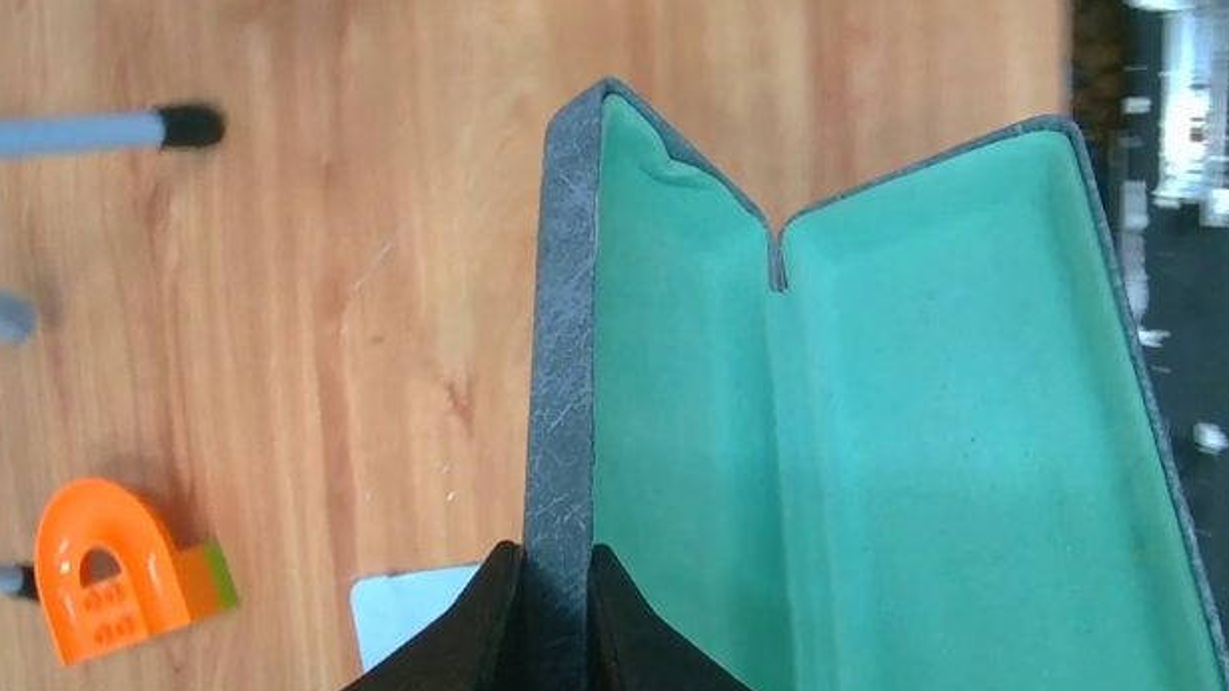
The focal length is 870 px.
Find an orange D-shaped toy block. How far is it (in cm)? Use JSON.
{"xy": [166, 586], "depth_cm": 38.0}
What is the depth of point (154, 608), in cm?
38.6
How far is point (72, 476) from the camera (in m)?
0.439
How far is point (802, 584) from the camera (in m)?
0.189
